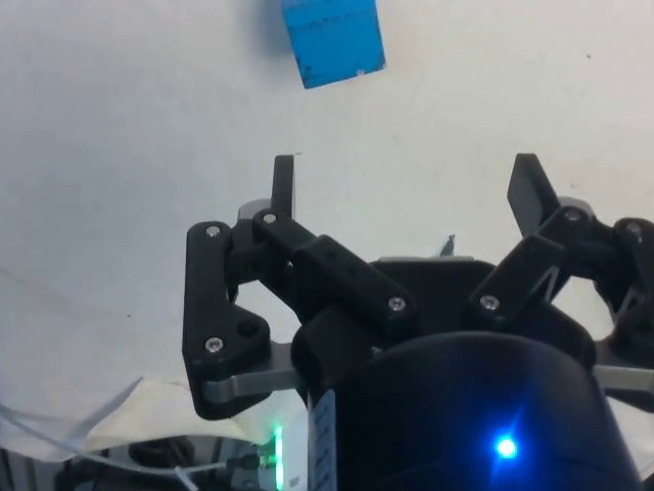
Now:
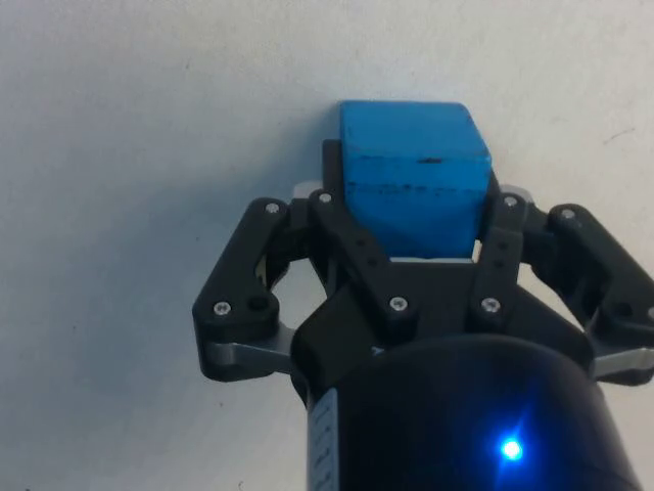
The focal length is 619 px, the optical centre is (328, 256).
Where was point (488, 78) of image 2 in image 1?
out of view
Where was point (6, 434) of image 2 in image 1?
[105, 272]
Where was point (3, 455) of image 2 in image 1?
[107, 290]
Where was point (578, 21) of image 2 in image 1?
out of view
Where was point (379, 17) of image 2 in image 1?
out of view
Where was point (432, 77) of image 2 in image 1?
out of view
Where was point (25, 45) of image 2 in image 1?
out of view
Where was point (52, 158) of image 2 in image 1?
[87, 58]
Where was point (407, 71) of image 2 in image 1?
out of view
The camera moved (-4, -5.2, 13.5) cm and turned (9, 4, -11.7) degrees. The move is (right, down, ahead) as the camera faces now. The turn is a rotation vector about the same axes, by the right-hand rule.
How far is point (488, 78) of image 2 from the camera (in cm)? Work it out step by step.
Same point in image 1: out of view, so can't triangulate
Depth ≈ 24.7 cm
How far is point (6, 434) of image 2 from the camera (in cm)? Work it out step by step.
Same point in image 1: (105, 272)
Lens distortion: small
Corrected for the turn = (105, 272) rotated by (-9, -4, 11.7) degrees = (44, 319)
Disparity in y = 319 - 434 = -115 px
Pixels from centre = 319 - 256 = 63 px
Depth = (focal length · move down - pixels from centre · move ahead) / disparity = (619 · (-5.2) - 63 · 13.5) / (-115) = (-3218.8 - 850.5) / (-115) = -4069.3 / (-115) = 35.4 cm
